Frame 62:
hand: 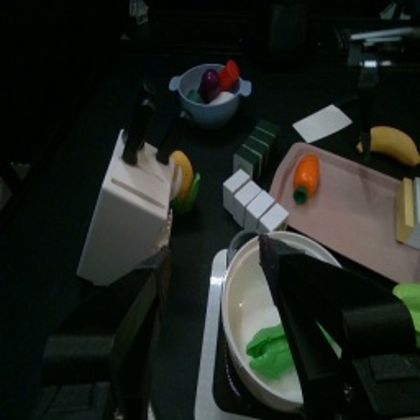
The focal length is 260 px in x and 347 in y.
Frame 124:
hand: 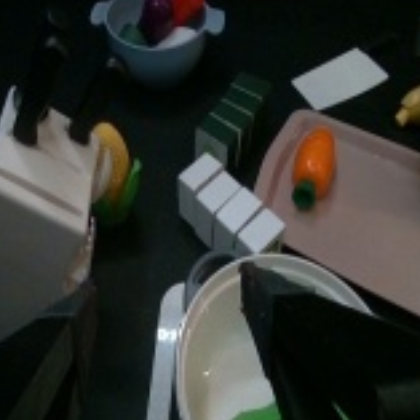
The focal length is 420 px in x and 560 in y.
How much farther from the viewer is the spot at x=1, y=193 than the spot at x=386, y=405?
Approximately 21.7 centimeters.
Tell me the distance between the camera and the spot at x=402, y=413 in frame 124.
Approximately 7.5 centimeters.
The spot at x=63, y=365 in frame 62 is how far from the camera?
Approximately 6.8 centimeters.
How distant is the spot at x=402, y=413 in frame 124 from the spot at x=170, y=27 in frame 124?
Approximately 55.8 centimeters.
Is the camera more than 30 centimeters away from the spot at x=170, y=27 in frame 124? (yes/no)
Yes.
